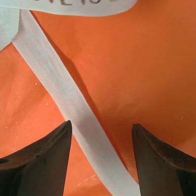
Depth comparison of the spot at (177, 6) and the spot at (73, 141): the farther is the spot at (73, 141).
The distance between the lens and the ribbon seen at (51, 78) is 15.8 cm.
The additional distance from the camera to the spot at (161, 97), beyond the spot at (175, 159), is 6.5 cm.
